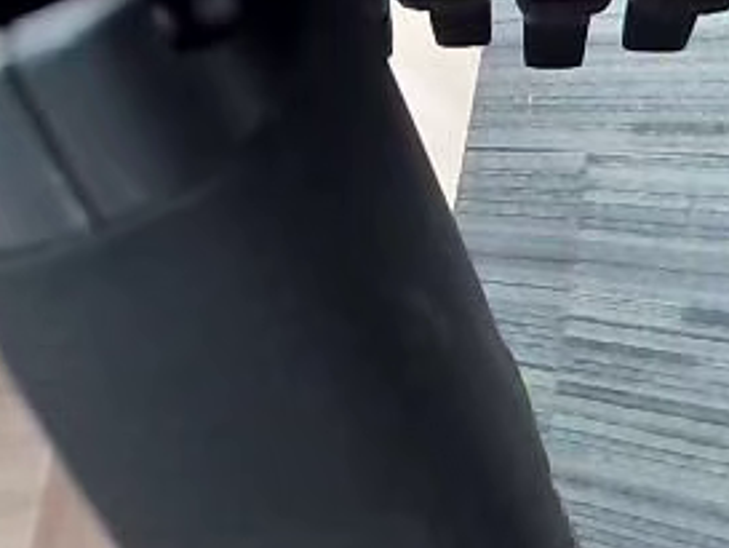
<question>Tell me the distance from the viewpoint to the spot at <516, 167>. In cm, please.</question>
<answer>67.7 cm</answer>
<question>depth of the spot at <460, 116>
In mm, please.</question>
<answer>705 mm</answer>
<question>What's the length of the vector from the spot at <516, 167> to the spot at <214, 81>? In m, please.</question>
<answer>0.650 m</answer>
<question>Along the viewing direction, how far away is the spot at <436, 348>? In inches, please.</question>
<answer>2.4 in</answer>
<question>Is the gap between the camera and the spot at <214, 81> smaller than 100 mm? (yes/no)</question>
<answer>yes</answer>
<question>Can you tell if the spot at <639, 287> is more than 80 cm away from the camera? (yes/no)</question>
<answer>no</answer>
